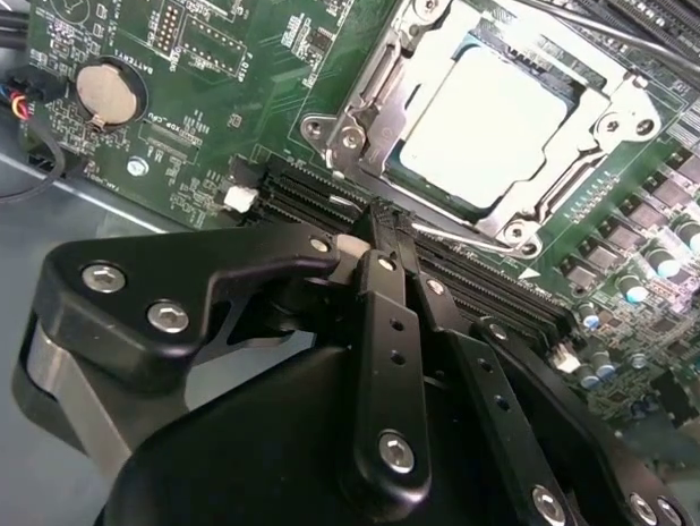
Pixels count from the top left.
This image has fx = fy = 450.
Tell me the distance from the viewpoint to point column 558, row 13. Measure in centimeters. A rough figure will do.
The depth is 13 centimeters.

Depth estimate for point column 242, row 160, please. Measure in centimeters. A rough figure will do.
I'd say 15 centimeters.

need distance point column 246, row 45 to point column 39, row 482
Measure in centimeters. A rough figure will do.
It comes to 28 centimeters.

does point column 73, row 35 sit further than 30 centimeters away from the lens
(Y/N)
N

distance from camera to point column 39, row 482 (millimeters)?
Estimated at 262 millimeters.

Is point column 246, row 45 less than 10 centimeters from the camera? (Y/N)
N

